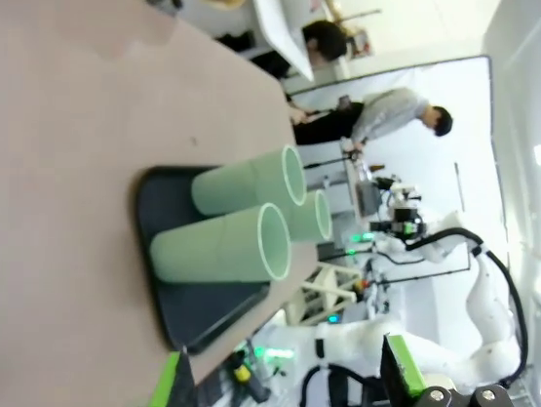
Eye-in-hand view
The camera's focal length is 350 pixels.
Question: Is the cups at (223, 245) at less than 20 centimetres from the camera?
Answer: No

